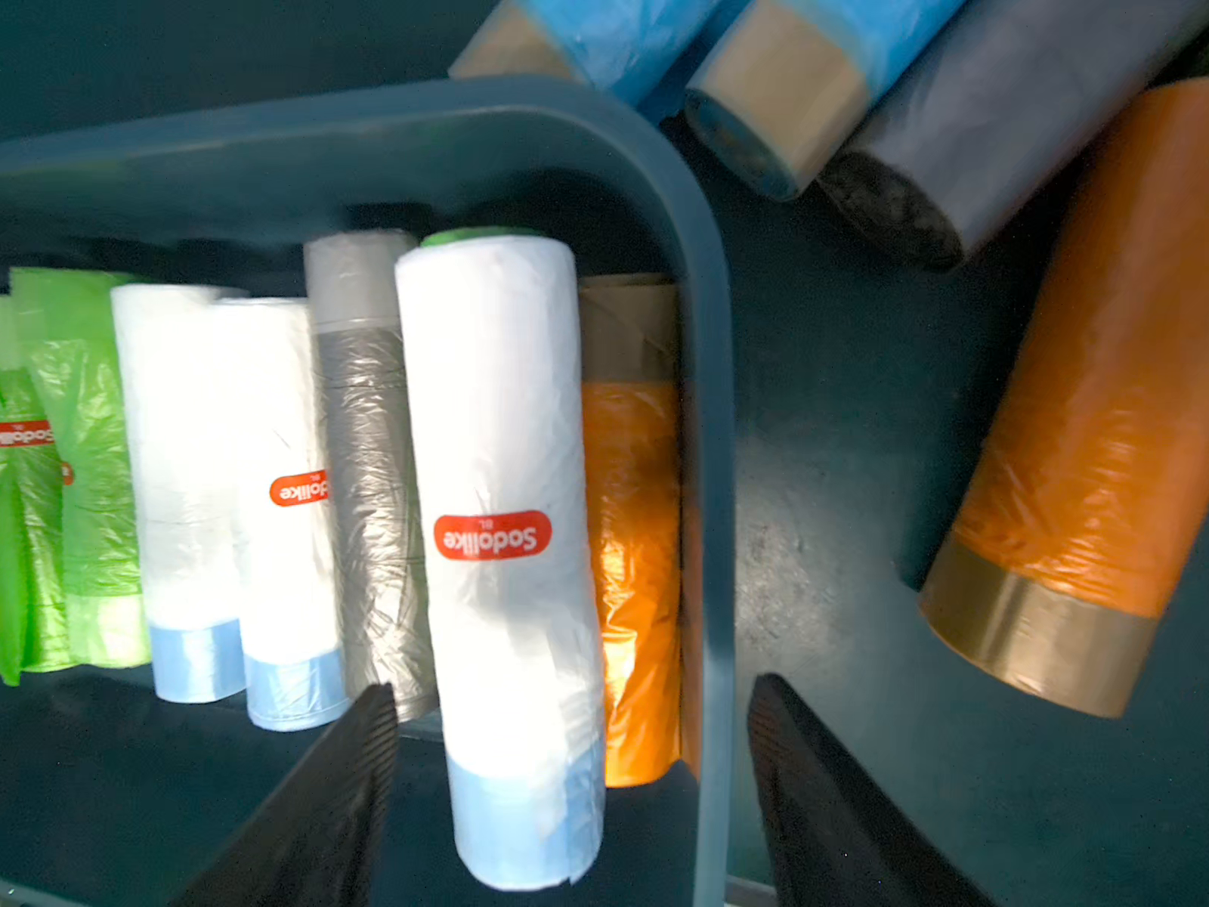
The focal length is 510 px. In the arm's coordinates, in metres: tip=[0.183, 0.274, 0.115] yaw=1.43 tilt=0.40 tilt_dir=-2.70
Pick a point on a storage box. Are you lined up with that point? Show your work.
Storage box: at (712, 409)
Going straight down, the gripper lands at: (596, 647)
Error right in the image ≈ 0.025 m
Error up in the image ≈ 0.053 m
Image right, in the arm's axes = (cos(yaw), sin(yaw)) = (cos(1.43), sin(1.43)) = (0.140, 0.990)
Image up, in the arm's axes = (-sin(yaw), cos(yaw)) = (-0.990, 0.140)
Move = error right × image right + error up × image up = 0.025 × (0.140, 0.990) + 0.053 × (-0.990, 0.140) = (-0.049, 0.032) m
New position = tip + move = (0.183, 0.274) + (-0.049, 0.032) = (0.134, 0.306) m
Length of the move = √((-0.049)² + 0.032²) = 0.059 m
Lined up (within 0.02 m)? 0.059 ≥ 0.02, so no
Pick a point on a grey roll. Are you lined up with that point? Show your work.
Grey roll: at (367, 471)
Going straight down, the gripper lands at: (596, 647)
Error right in the image ≈ -0.083 m
Error up in the image ≈ 0.028 m
Image right, in the arm's axes = (cos(yaw), sin(yaw)) = (cos(1.43), sin(1.43)) = (0.140, 0.990)
Image up, in the arm's axes = (-sin(yaw), cos(yaw)) = (-0.990, 0.140)
Move = error right × image right + error up × image up = -0.083 × (0.140, 0.990) + 0.028 × (-0.990, 0.140) = (-0.039, -0.078) m
New position = tip + move = (0.183, 0.274) + (-0.039, -0.078) = (0.144, 0.196) m
Length of the move = √((-0.039)² + (-0.078)²) = 0.087 m
Lined up (within 0.02 m)? 0.087 ≥ 0.02, so no
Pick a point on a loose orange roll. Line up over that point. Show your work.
Loose orange roll: at (1120, 394)
Going straight down, the gripper lands at: (596, 647)
Error right in the image ≈ 0.126 m
Error up in the image ≈ 0.055 m
Image right, in the arm's axes = (cos(yaw), sin(yaw)) = (cos(1.43), sin(1.43)) = (0.140, 0.990)
Image up, in the arm's axes = (-sin(yaw), cos(yaw)) = (-0.990, 0.140)
Move = error right × image right + error up × image up = 0.126 × (0.140, 0.990) + 0.055 × (-0.990, 0.140) = (-0.037, 0.132) m
New position = tip + move = (0.183, 0.274) + (-0.037, 0.132) = (0.146, 0.406) m
Length of the move = √((-0.037)² + 0.132²) = 0.137 m
Lined up before the move (within 0.02 m)? 0.137 ≥ 0.02, so no
